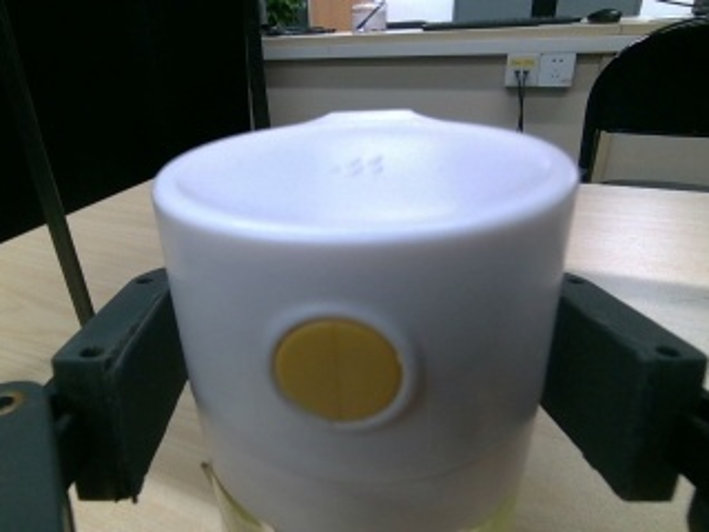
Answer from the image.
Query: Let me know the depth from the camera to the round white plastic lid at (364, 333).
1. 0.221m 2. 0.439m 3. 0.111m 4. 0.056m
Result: 4
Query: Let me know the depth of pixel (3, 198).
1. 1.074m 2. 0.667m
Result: 1
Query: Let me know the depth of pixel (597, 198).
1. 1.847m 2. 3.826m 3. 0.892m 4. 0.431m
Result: 4
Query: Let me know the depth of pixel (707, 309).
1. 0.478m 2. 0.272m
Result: 2
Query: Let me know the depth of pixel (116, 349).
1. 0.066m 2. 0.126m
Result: 1
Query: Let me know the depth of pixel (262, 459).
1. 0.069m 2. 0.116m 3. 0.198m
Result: 1
